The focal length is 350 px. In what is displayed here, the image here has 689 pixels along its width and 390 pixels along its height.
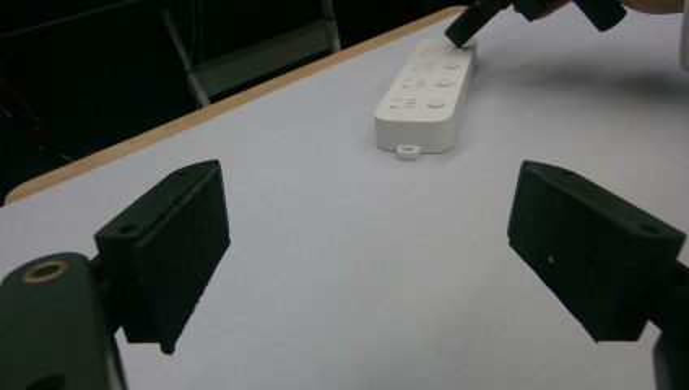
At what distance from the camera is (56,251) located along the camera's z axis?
11.72 inches

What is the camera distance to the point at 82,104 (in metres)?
1.572

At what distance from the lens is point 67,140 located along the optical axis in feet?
5.344

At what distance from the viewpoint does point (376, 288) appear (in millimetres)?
211

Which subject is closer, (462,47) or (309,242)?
(309,242)

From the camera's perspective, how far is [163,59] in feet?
5.176

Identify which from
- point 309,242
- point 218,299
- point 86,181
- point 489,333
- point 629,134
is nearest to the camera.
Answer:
point 489,333

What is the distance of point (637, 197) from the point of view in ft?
0.748

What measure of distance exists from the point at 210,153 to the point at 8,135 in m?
1.704

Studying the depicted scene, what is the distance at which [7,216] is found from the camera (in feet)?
1.179

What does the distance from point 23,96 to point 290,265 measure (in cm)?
187.4

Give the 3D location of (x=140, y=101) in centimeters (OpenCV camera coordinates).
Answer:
(-95.5, -43.9, 163.9)

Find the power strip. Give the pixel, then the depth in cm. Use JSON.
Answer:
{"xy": [426, 93], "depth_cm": 32.6}

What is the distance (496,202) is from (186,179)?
218 mm

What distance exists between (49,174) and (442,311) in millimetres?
493

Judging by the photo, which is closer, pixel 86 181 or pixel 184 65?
pixel 86 181

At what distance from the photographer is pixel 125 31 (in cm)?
147.5

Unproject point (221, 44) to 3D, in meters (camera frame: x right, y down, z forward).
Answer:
(-0.621, -0.761, 1.772)
